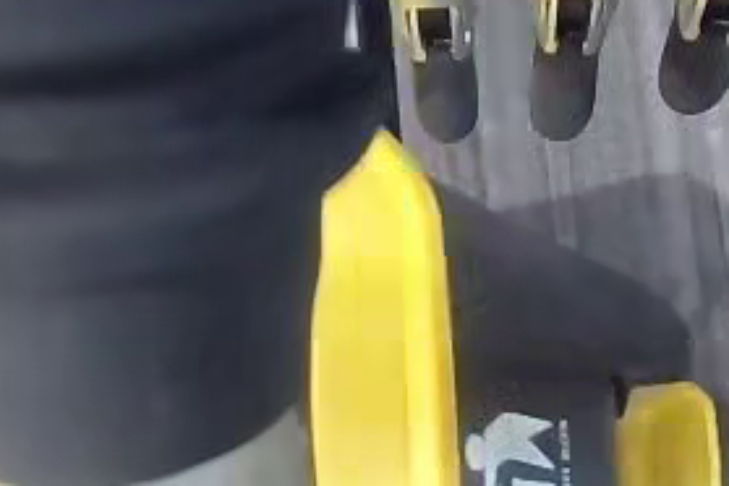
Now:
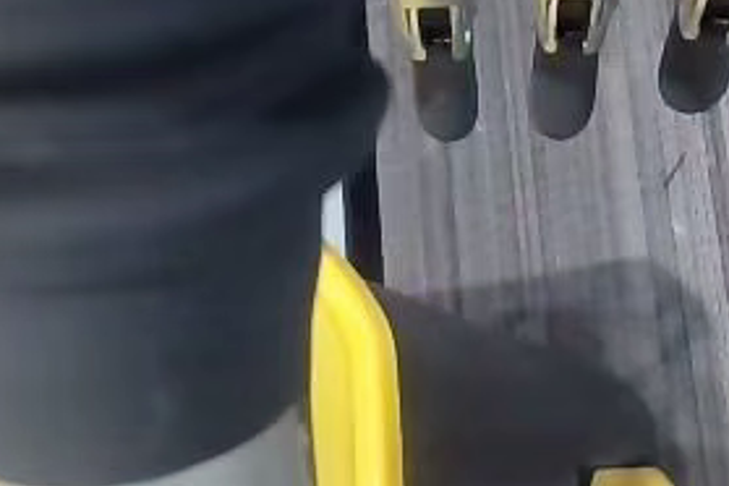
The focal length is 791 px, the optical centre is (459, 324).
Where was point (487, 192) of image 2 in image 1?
[512, 114]
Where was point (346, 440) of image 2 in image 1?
[388, 313]
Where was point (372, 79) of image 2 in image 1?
on the gripper
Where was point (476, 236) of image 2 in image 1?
[502, 160]
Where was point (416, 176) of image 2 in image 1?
hidden
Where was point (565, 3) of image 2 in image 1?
on the gripper
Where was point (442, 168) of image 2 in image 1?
hidden
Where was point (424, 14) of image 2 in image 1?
on the gripper
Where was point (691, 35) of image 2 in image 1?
on the gripper
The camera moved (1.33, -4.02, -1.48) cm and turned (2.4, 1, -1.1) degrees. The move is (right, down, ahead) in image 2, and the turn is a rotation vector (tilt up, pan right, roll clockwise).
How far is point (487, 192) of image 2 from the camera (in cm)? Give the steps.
Same point in image 1: (512, 114)
Lens distortion: small
Corrected for the turn = (512, 114) rotated by (-2.4, -1, 1.1) degrees = (501, 150)
Shift in y = 150 - 192 = -42 px
Pixels from centre = 150 - 324 = -174 px
Depth = (focal length * move down - pixels from centre * move ahead) / shift = (791 * (-4.02) - (-174) * (-1.48)) / (-42) = (-3179.82 - 257.52) / (-42) = -3437.34 / (-42) = 81.8 cm
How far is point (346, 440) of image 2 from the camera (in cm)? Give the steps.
Same point in image 1: (388, 313)
Lens distortion: small
Corrected for the turn = (388, 313) rotated by (-2.4, -1, 1.1) degrees = (374, 345)
Shift in y = 345 - 440 = -95 px
Pixels from centre = 345 - 324 = 21 px
Depth = (focal length * move down - pixels from centre * move ahead) / shift = (791 * (-4.02) - 21 * (-1.48)) / (-95) = (-3179.82 - (-31.08)) / (-95) = -3148.74 / (-95) = 33.1 cm
